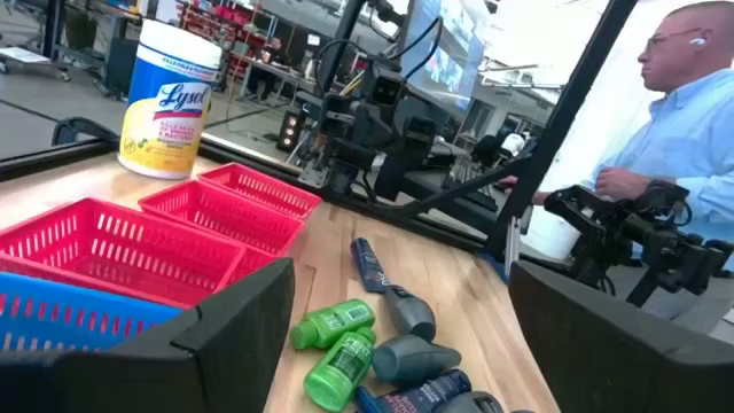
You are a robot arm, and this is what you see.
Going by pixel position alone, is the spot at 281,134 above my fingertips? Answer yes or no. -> Yes
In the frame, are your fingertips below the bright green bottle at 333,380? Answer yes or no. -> No
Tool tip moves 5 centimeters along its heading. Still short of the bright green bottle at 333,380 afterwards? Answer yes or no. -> Yes
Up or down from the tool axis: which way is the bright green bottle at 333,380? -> down
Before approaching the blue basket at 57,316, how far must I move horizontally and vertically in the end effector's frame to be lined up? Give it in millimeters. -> left: 207 and down: 87
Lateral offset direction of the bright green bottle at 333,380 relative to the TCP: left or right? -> left
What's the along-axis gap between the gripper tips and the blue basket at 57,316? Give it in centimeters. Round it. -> 10
